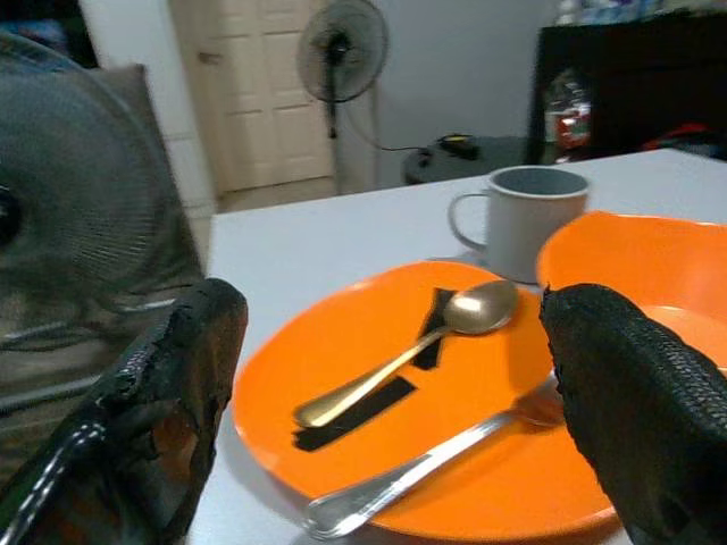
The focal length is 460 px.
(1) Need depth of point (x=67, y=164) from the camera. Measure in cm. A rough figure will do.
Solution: approx. 65 cm
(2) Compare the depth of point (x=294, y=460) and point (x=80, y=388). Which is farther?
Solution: point (x=80, y=388)
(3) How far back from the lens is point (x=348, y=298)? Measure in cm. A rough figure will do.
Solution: approx. 36 cm
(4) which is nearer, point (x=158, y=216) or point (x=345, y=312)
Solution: point (x=345, y=312)
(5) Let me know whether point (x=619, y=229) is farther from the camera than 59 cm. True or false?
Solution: false
